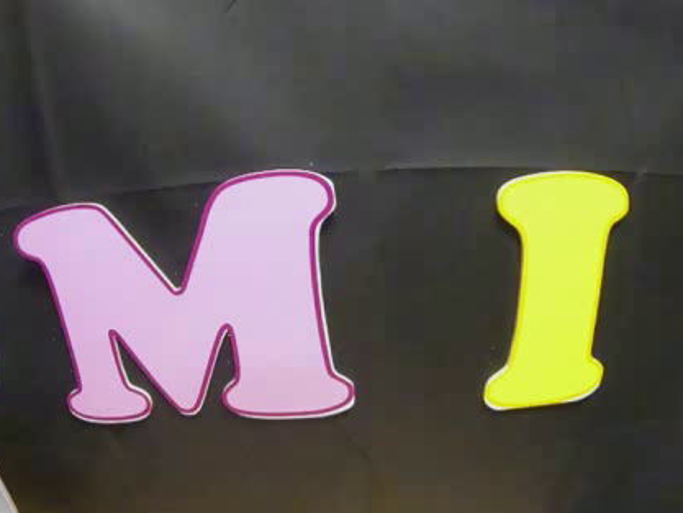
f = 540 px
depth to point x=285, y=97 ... 51.7 cm
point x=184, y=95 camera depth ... 51.3 cm
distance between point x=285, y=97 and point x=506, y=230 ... 27.0 cm
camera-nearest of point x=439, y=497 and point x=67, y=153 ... Point x=67, y=153
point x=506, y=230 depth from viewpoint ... 54.8 cm
